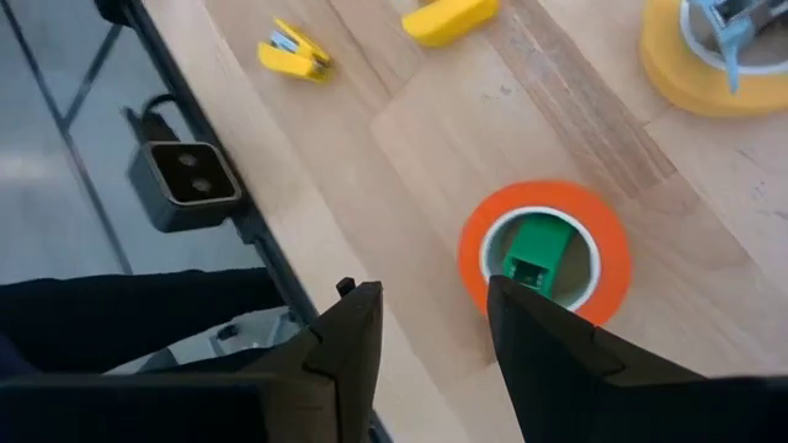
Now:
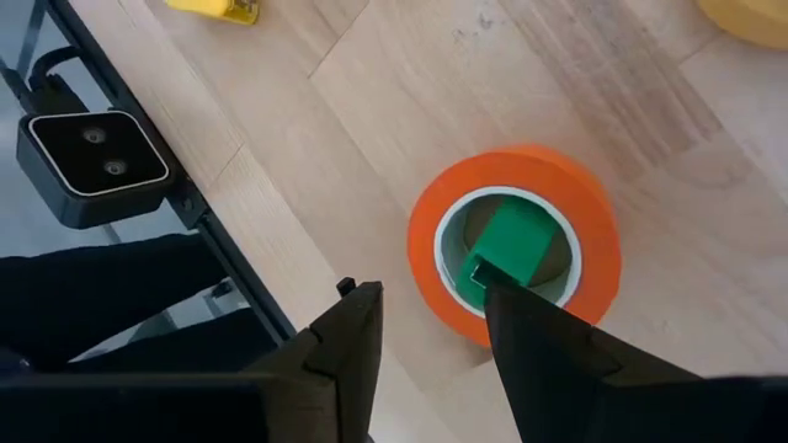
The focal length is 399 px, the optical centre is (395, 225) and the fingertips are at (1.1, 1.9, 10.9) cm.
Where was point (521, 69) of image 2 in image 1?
[531, 124]
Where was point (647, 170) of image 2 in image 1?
[625, 200]
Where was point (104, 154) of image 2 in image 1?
[193, 175]
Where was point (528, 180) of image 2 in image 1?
[553, 200]
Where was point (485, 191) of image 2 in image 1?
[521, 210]
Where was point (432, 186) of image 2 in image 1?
[478, 209]
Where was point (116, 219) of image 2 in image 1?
[191, 228]
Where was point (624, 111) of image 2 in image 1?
[606, 157]
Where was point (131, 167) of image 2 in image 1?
[211, 187]
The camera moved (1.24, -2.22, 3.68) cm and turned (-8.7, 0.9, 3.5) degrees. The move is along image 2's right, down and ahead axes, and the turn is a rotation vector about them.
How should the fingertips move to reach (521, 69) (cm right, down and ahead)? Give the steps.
In image 1: (531, 124)
Lens distortion: small
With the camera's turn undone = (531, 124) rotated by (8.7, -0.9, -3.5) degrees = (523, 49)
Parallax in y = 49 - 69 = -20 px
Pixels from centre = 49 - 225 = -176 px
Depth = (focal length · move down - pixels from centre · move ahead) / parallax = (399 · (-2.22) - (-176) · 3.68) / (-20) = (-885.78 - (-647.68)) / (-20) = -238.1 / (-20) = 11.9 cm
Right of the camera = (x - centre x) · depth / focal length = (521 - 395) · 11.9 / 399 = 3.8 cm
Down from the camera = (y - centre y) · depth / focal length = (69 - 225) · 11.9 / 399 = -4.7 cm
Offset = (right, down, depth) - fingertips = (3.8, -4.7, 11.9) - (1.1, 1.9, 10.9) = (2.7, -6.6, 1.0) cm
Would the fingertips close on that exact spot? no
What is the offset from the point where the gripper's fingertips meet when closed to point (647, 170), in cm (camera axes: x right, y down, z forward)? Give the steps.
In image 1: (625, 200)
Lens distortion: small
With the camera's turn undone = (625, 200) rotated by (8.7, -0.9, -3.5) degrees = (618, 124)
Parallax in y = 124 - 170 = -46 px
Pixels from centre = 124 - 225 = -101 px
Depth = (focal length · move down - pixels from centre · move ahead) / parallax = (399 · (-2.22) - (-101) · 3.68) / (-46) = (-885.78 - (-371.68)) / (-46) = -514.1 / (-46) = 11.2 cm
Right of the camera = (x - centre x) · depth / focal length = (647 - 395) · 11.2 / 399 = 7.1 cm
Down from the camera = (y - centre y) · depth / focal length = (170 - 225) · 11.2 / 399 = -1.5 cm
Offset = (right, down, depth) - fingertips = (7.1, -1.5, 11.2) - (1.1, 1.9, 10.9) = (6.0, -3.4, 0.3) cm
Would the fingertips close on that exact spot? no
